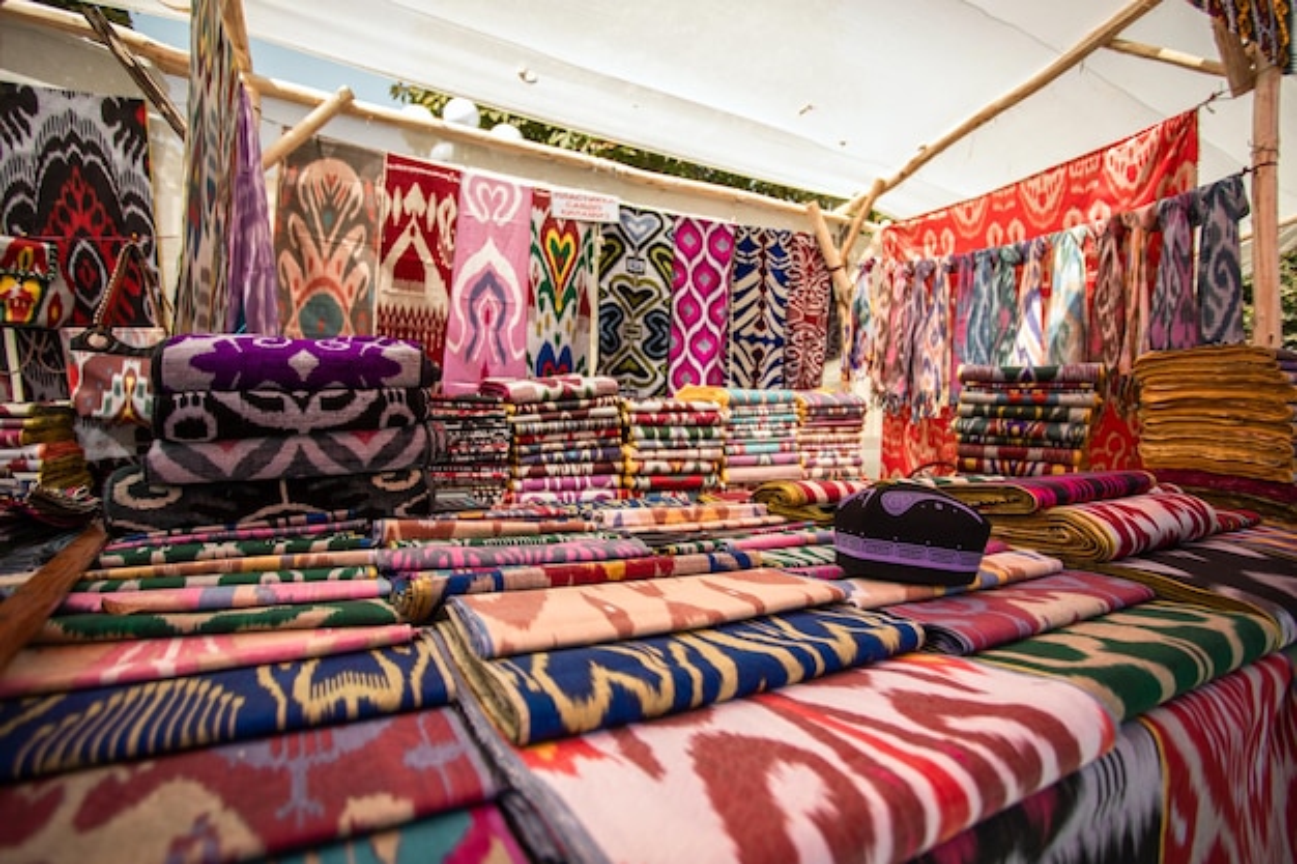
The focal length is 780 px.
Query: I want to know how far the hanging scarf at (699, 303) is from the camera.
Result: Close to 3.76 m.
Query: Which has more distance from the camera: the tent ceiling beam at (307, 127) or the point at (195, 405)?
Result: That would be the tent ceiling beam at (307, 127).
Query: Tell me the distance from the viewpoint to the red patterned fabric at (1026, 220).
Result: It's roughly 3.84 m from the lens.
